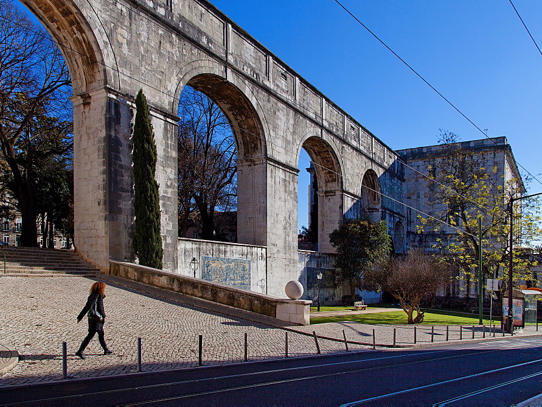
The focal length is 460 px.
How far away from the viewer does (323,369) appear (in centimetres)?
893

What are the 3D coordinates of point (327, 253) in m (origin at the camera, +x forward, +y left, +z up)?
(31.37, -3.89, -3.45)

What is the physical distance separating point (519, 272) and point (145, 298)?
23.2 m

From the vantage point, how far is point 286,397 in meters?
6.44

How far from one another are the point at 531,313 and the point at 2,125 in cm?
3289

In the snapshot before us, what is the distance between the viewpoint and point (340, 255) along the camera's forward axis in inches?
1217

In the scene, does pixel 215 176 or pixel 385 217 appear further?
pixel 385 217

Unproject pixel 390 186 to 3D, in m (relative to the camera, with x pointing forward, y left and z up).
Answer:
(44.42, -11.69, 1.63)

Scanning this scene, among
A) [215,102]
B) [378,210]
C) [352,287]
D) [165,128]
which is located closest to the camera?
[165,128]

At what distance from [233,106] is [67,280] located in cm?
1340

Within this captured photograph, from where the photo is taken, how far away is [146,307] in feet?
40.4

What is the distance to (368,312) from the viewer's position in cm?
2604

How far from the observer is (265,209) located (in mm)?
24975

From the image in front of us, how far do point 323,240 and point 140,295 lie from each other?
21769 millimetres

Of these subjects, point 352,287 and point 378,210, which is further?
point 378,210

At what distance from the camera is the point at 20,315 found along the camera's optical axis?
33.0ft

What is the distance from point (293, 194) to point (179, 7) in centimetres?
1223

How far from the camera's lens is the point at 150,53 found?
720 inches

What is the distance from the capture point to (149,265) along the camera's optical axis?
54.6ft

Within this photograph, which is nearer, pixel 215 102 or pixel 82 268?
pixel 82 268

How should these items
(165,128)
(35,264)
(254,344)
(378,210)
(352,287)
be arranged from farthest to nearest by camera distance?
(378,210) → (352,287) → (165,128) → (35,264) → (254,344)

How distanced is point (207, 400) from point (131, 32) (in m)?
15.4

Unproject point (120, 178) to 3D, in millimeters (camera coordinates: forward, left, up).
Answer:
(16712, 5490, 920)
